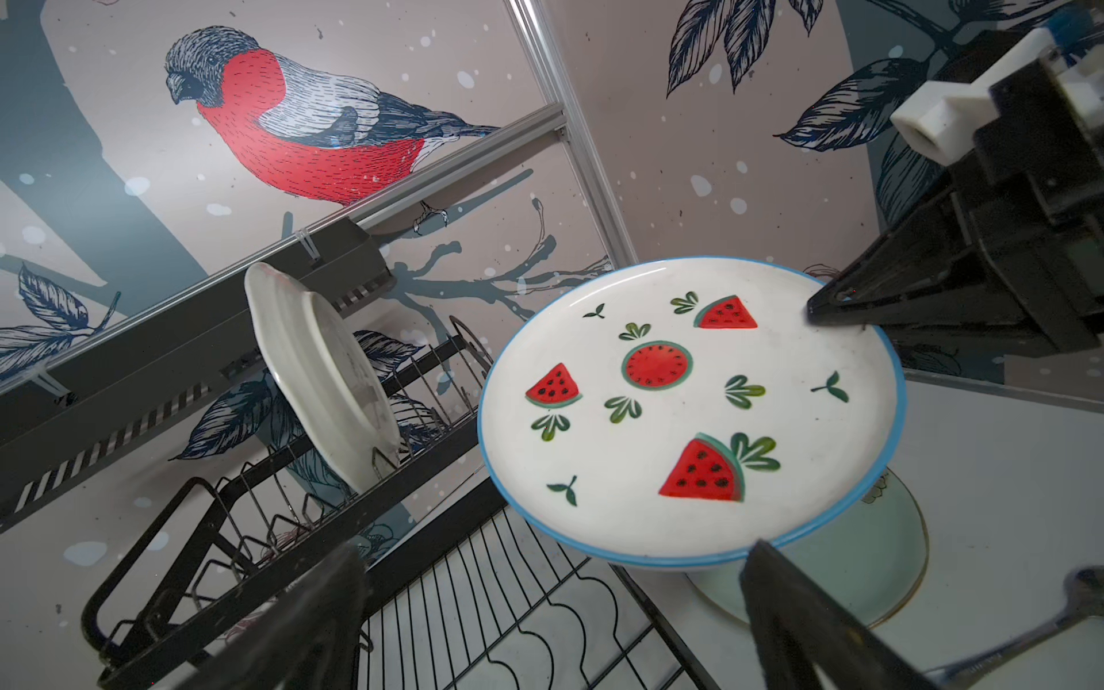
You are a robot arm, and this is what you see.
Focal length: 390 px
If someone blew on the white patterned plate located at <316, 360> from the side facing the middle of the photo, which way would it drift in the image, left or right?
left

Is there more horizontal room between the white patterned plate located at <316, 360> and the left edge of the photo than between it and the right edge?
no

